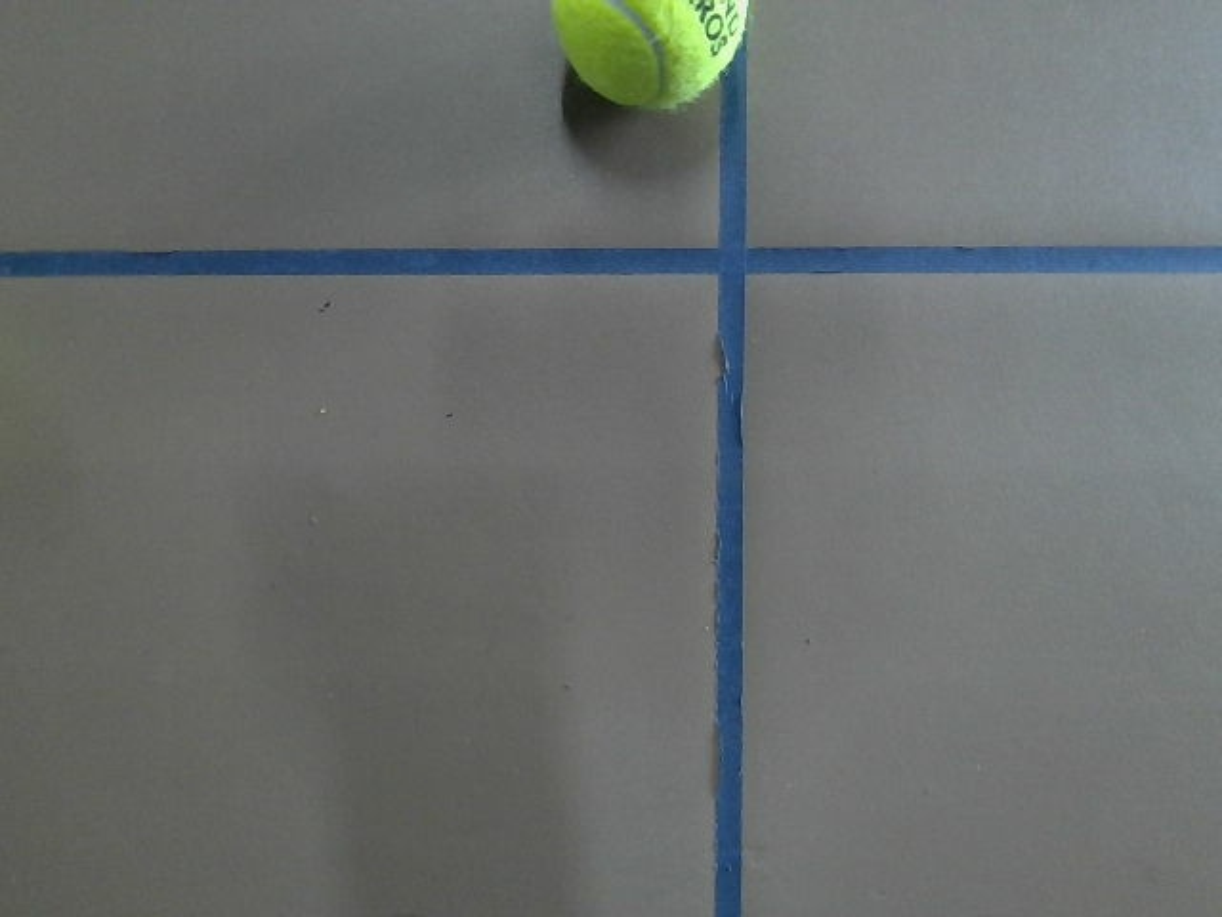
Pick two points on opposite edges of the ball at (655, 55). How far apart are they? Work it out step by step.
True span ≈ 5.9 cm
Opposite edges: (564, 55), (734, 55)
Span in the image = 734 - 564 = 170 px
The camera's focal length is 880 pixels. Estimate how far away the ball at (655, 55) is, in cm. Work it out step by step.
Distance = focal length × true span / span in the image = 880 × 5.9 / 170 = 30.5 cm
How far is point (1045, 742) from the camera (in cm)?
33.9
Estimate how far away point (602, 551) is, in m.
0.345
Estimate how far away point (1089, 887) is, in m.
0.338
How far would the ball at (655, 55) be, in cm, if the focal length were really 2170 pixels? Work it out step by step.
Distance = focal length × true span / span in the image = 2170 × 5.9 / 170 = 75.3 cm
